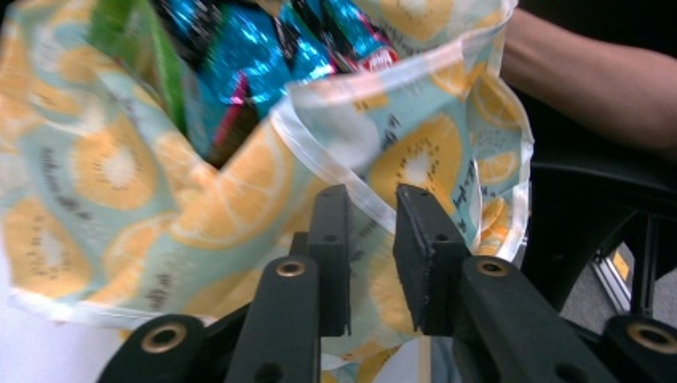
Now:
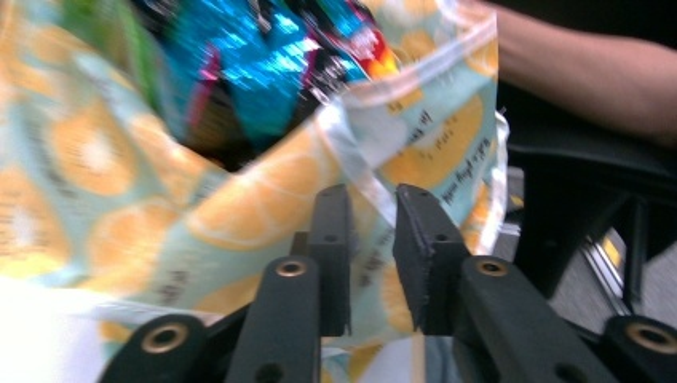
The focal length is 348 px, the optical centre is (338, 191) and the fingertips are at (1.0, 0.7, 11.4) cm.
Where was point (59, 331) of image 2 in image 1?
[73, 338]
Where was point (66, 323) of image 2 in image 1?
[77, 333]
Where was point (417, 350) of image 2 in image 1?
[424, 361]
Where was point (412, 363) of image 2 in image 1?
[419, 373]
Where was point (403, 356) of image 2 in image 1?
[410, 367]
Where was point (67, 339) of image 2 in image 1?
[78, 348]
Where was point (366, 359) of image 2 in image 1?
[374, 369]
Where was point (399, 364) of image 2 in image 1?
[407, 374]
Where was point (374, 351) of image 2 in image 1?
[382, 361]
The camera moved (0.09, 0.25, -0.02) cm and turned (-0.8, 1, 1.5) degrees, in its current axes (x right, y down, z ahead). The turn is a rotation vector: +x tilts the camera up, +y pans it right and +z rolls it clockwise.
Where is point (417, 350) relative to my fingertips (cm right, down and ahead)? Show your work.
Same point in image 1: (424, 361)
Lens distortion: small
With the camera's turn undone = (424, 361) rotated by (0.8, -1, -1.5) degrees = (421, 352)
Parallax in x = 421 - 417 = 4 px, too small to triangulate
Depth by eye ≈ 20.0 cm
Right of the camera = (x - centre x) * depth / focal length = (417 - 338) * 20.0 / 348 = 4.5 cm
Down from the camera = (y - centre y) * depth / focal length = (350 - 191) * 20.0 / 348 = 9.1 cm
From the fingertips = (right, down, depth) - fingertips = (4.5, 9.1, 20.0) - (1.0, 0.7, 11.4) = (3.5, 8.4, 8.6) cm
Between the fingers? no
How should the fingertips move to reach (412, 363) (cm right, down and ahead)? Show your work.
Same point in image 1: (419, 373)
Lens distortion: small
With the camera's turn undone = (419, 373) rotated by (0.8, -1, -1.5) degrees = (417, 364)
Parallax in x = 417 - 412 = 5 px, too small to triangulate
Depth by eye ≈ 19.6 cm
Right of the camera = (x - centre x) * depth / focal length = (412 - 338) * 19.6 / 348 = 4.2 cm
Down from the camera = (y - centre y) * depth / focal length = (363 - 191) * 19.6 / 348 = 9.7 cm
From the fingertips = (right, down, depth) - fingertips = (4.2, 9.7, 19.6) - (1.0, 0.7, 11.4) = (3.2, 9.0, 8.2) cm
Between the fingers? no
